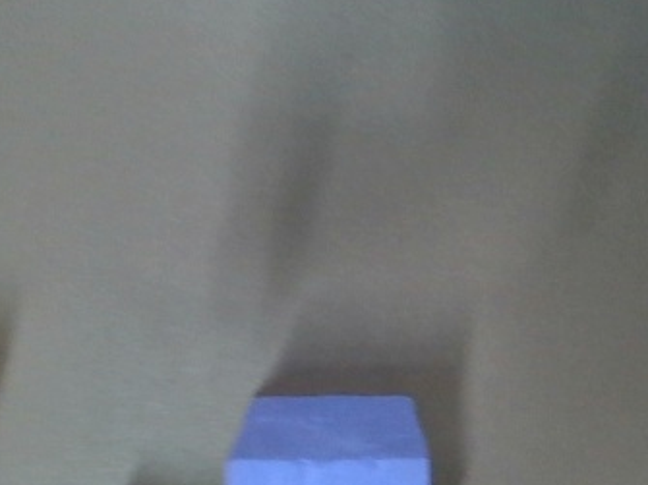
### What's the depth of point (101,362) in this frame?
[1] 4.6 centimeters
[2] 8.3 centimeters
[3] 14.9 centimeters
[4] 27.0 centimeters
4

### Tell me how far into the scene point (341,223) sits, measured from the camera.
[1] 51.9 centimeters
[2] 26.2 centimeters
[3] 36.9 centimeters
2

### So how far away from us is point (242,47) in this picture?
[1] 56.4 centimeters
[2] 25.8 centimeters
2

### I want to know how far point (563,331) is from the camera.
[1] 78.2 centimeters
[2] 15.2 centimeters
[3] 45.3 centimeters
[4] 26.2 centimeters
4

